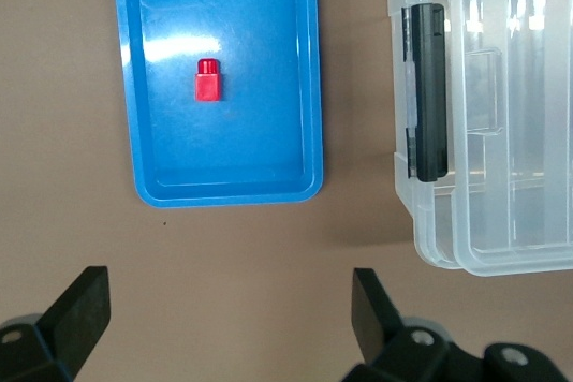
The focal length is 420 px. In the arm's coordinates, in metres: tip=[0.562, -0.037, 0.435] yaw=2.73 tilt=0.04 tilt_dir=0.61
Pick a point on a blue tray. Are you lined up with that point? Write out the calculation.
Blue tray: at (247, 147)
Going straight down, the gripper lands at: (256, 141)
Offset right in the picture ≈ -0.013 m
Offset up in the picture ≈ -0.009 m
Picture right, in the arm's axes = (cos(yaw), sin(yaw)) = (cos(2.73), sin(2.73)) = (-0.916, 0.400)
Picture up, in the arm's axes = (-sin(yaw), cos(yaw)) = (-0.400, -0.916)
Move = offset right × picture right + offset up × picture up = -0.013 × (-0.916, 0.400) + (-0.009) × (-0.400, -0.916) = (0.016, 0.003) m
Target = tip + move = (0.562, -0.037) + (0.016, 0.003) = (0.578, -0.034) m
Distance to move = √(0.016² + 0.003²) = 0.016 m
Lined up (within 0.02 m)? 0.016 < 0.02, so yes
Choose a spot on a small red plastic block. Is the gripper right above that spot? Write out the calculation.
Small red plastic block: at (208, 67)
Going straight down, the gripper lands at: (256, 141)
Offset right in the picture ≈ -0.062 m
Offset up in the picture ≈ 0.106 m
Picture right, in the arm's axes = (cos(yaw), sin(yaw)) = (cos(2.73), sin(2.73)) = (-0.916, 0.400)
Picture up, in the arm's axes = (-sin(yaw), cos(yaw)) = (-0.400, -0.916)
Move = offset right × picture right + offset up × picture up = -0.062 × (-0.916, 0.400) + 0.106 × (-0.400, -0.916) = (0.014, -0.122) m
Target = tip + move = (0.562, -0.037) + (0.014, -0.122) = (0.576, -0.159) m
Distance to move = √(0.014² + (-0.122)²) = 0.123 m
Lined up (within 0.02 m)? 0.123 ≥ 0.02, so no
